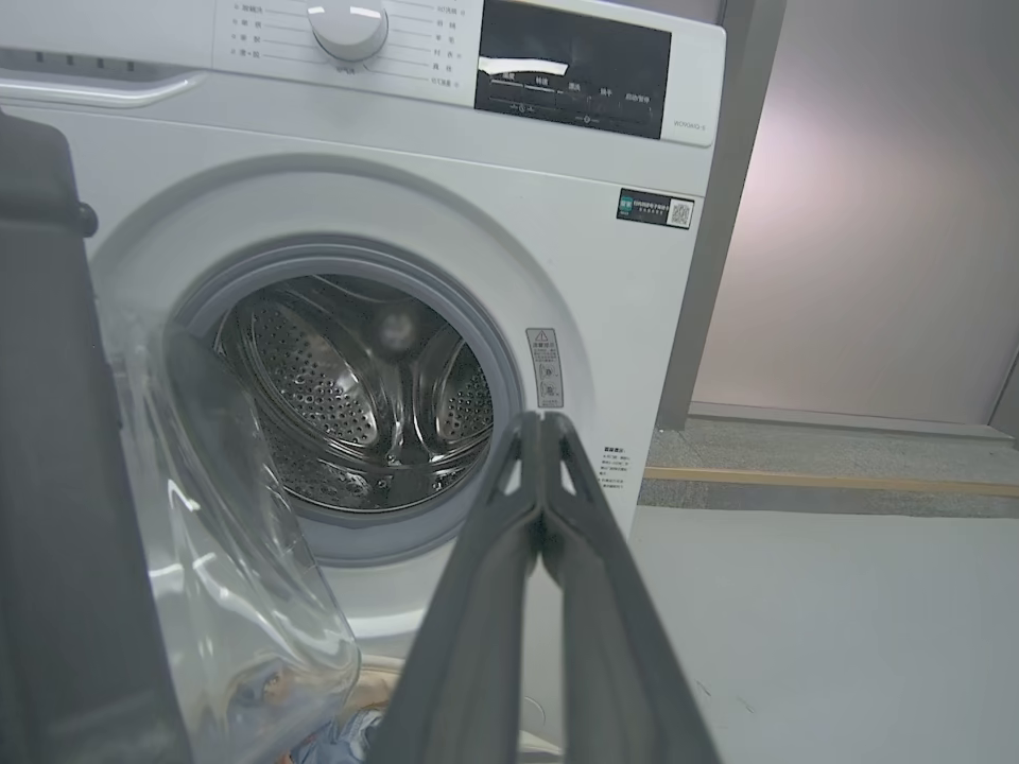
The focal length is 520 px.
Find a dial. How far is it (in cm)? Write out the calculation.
Pixel: (347, 28)
Edges: (312, 31), (387, 31)
Size in the image = 387 − 312 = 75 px
True size ≈ 5.3 cm
Distance from the camera = focal length × true size ÷ size in the image = 520 × 5.3 ÷ 75 = 36.7 cm
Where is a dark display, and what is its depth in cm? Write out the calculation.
Pixel: (573, 69)
Edges: (480, 53), (665, 84)
Size in the image = √((665 − 480)² + (84 − 53)²) = 188 px
True size ≈ 14.9 cm
Distance from the camera = focal length × true size ÷ size in the image = 520 × 14.9 ÷ 188 = 41.2 cm
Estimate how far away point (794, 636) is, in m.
0.976
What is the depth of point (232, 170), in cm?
39.0
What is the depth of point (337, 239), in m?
0.428
